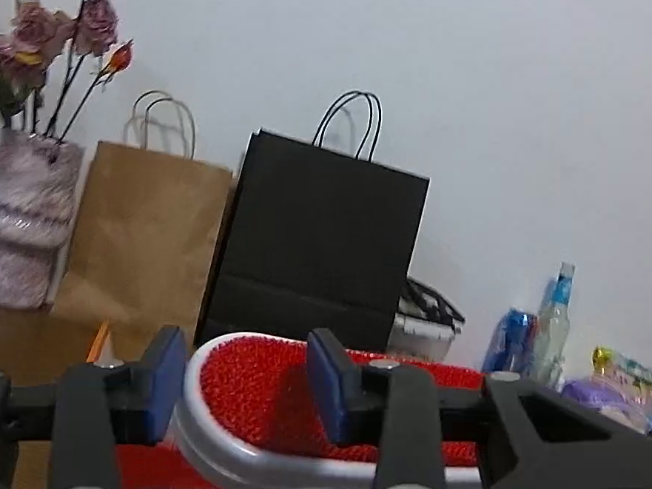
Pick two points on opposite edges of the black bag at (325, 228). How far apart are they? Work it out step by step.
Physical size ≈ 25.5 cm
Edge pixels: (230, 206), (411, 249)
Size in pixels = sqrt((411 - 230)^2 + (249 - 206)^2) = 186 px
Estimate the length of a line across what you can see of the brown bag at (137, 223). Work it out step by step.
Physical size ≈ 20.6 cm
Edge pixels: (79, 208), (215, 244)
Size in pixels = sqrt((215 - 79)^2 + (244 - 208)^2) = 141 px
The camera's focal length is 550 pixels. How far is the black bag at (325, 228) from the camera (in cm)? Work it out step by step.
Depth = focal length * physical size / size in pixels = 550 * 25.5 / 186 = 75.4 cm
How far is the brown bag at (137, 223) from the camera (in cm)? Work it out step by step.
Depth = focal length * physical size / size in pixels = 550 * 20.6 / 141 = 80.4 cm
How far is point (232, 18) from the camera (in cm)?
82.1
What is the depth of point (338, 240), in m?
0.733
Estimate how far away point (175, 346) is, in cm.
12.6
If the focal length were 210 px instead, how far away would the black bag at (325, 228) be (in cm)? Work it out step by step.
Depth = focal length * physical size / size in pixels = 210 * 25.5 / 186 = 28.8 cm
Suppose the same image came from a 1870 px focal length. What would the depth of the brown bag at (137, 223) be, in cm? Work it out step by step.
Depth = focal length * physical size / size in pixels = 1870 * 20.6 / 141 = 273.2 cm
